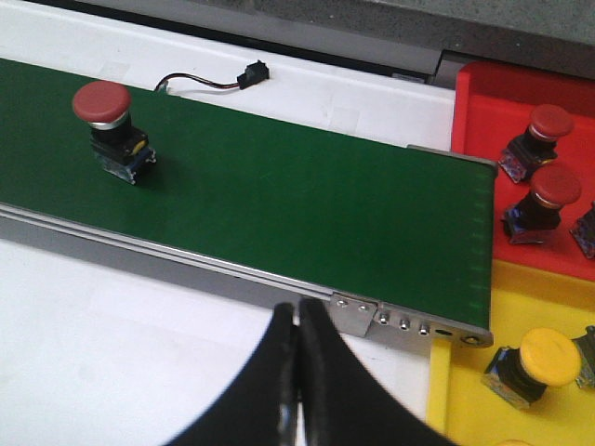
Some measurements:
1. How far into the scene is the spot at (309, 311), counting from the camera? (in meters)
It's 0.11 m away.
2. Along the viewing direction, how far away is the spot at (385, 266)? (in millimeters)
It's roughly 338 mm from the lens.
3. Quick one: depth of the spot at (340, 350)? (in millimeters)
That's 86 mm.
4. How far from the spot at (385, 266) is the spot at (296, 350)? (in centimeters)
Around 26 cm, point to point.
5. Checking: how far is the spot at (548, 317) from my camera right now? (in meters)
Approximately 0.39 m.
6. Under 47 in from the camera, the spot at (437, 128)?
Yes
